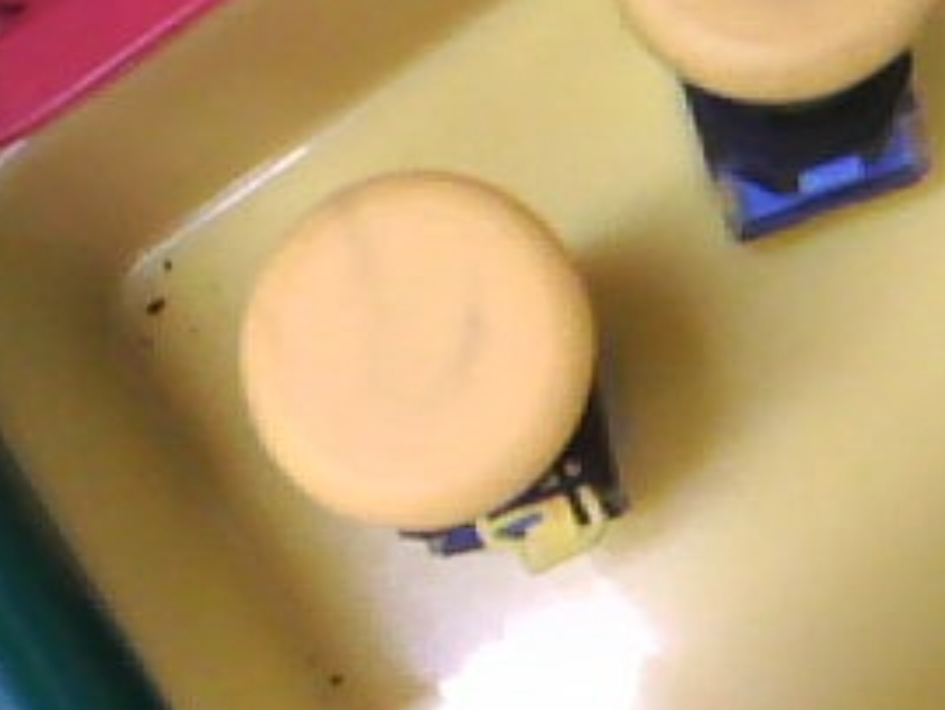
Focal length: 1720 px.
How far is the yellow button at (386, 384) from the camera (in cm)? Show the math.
Physical size ≈ 3.9 cm
Edges: (293, 478), (545, 226)
Apparent size = √((545 − 293)² + (478 − 226)²) = 356 px
Distance = focal length × physical size ÷ apparent size = 1720 × 3.9 ÷ 356 = 18.8 cm
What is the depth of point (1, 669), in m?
0.20
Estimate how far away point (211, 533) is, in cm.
25.7
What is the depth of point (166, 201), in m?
0.26
